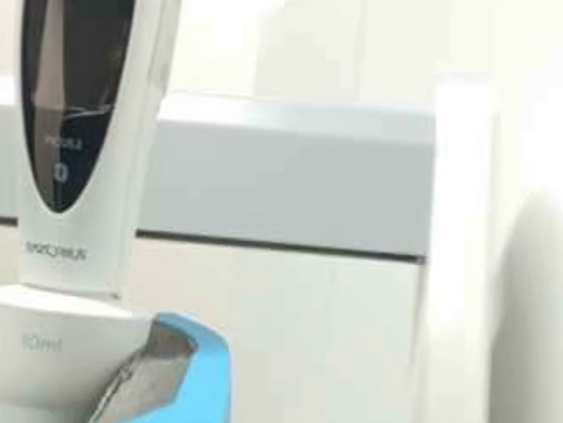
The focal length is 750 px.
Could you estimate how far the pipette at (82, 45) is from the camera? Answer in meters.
Roughly 0.113 m.
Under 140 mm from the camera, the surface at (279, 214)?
no
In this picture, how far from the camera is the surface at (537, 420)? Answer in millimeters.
Its depth is about 265 mm.
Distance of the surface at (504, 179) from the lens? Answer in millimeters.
Maybe 294 mm.
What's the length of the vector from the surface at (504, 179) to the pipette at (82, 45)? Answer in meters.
Roughly 0.216 m.
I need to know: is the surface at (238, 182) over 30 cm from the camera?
no
